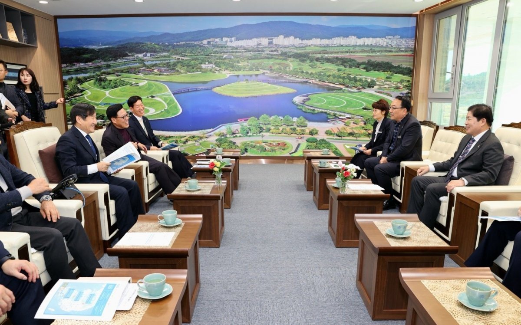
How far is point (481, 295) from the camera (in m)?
1.325
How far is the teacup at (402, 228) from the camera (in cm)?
202.1
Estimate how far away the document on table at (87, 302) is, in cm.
137.0
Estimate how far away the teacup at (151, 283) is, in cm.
143.9
